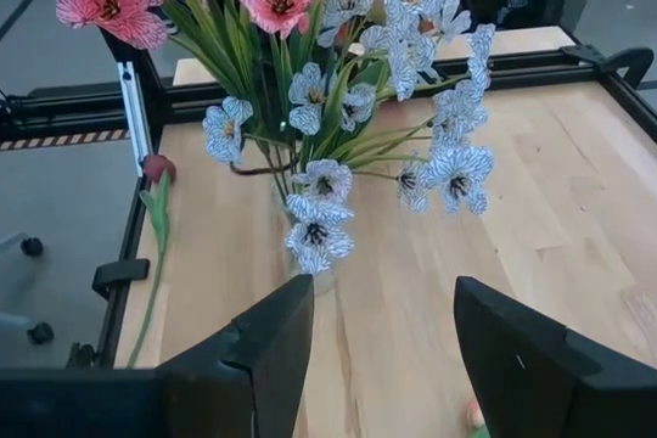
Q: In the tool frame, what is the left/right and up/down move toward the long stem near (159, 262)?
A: 23.1 centimetres left / 14.8 centimetres down
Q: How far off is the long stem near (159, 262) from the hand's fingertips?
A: roughly 41.5 centimetres
